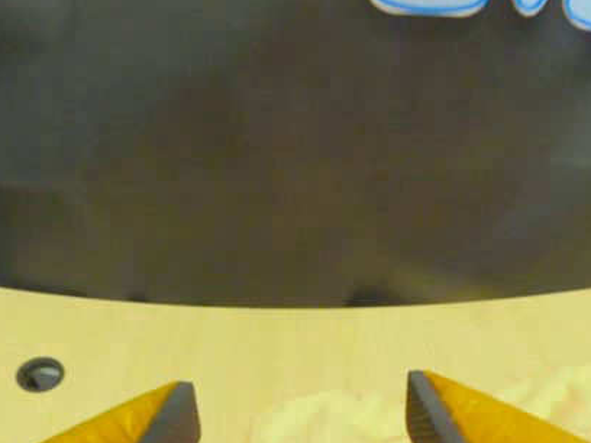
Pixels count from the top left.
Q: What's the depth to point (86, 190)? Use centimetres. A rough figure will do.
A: 26 centimetres
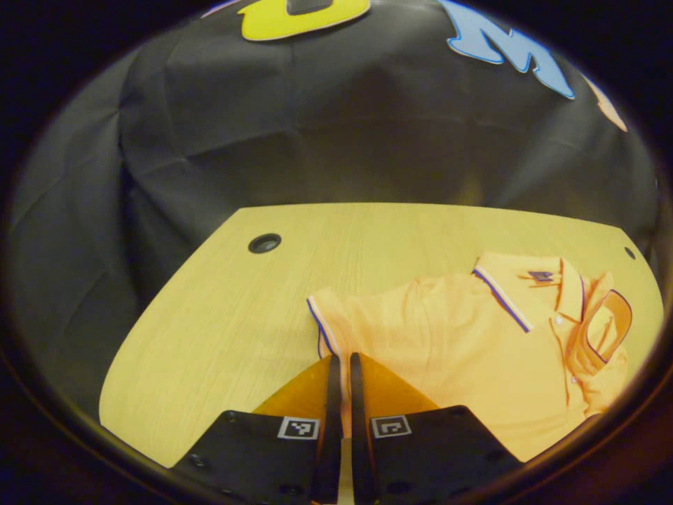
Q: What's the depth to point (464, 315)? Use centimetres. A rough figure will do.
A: 18 centimetres
